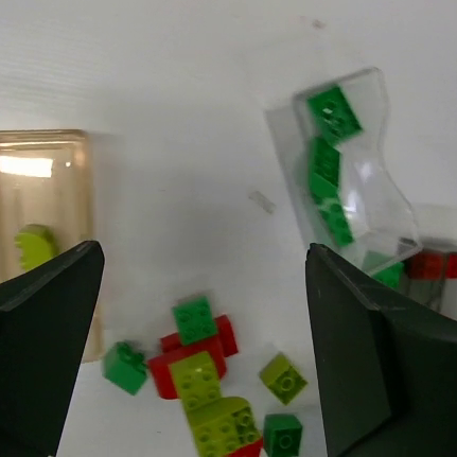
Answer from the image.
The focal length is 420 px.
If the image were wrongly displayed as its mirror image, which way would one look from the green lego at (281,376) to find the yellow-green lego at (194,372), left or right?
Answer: right
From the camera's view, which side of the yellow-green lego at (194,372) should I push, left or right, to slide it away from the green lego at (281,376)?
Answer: right
